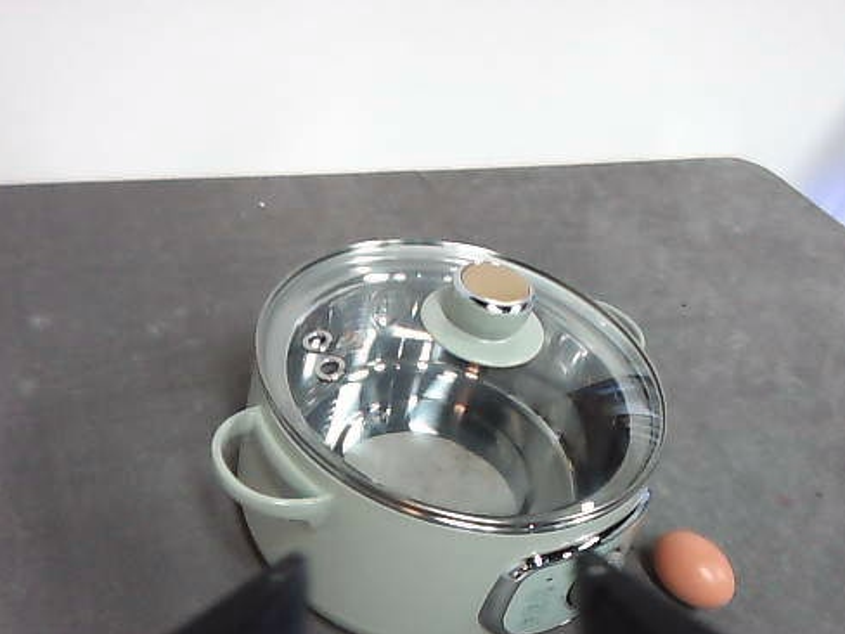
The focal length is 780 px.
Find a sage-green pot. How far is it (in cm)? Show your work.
Location: (392, 581)
Endpoints: (252, 377), (638, 525)
Size in the image = √((638 − 252)² + (525 − 377)²) = 413 px
Physical size ≈ 22.0 cm
Distance = focal length × physical size / size in the image = 780 × 22.0 / 413 = 41.5 cm
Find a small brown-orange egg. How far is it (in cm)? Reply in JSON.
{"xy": [695, 570], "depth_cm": 51.4}
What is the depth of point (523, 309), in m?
0.409
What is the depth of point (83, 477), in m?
0.502
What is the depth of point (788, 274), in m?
0.901
